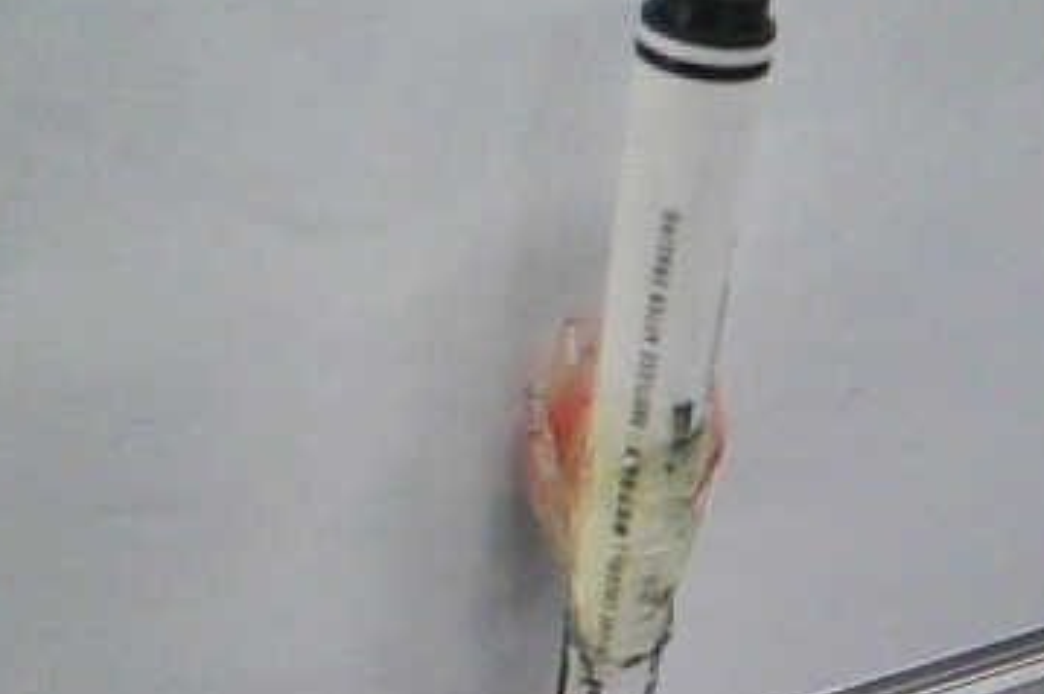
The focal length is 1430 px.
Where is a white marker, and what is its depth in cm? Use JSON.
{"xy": [704, 36], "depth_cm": 16.0}
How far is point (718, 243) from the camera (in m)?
0.176
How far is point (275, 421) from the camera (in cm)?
18.9
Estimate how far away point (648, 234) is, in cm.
17.5
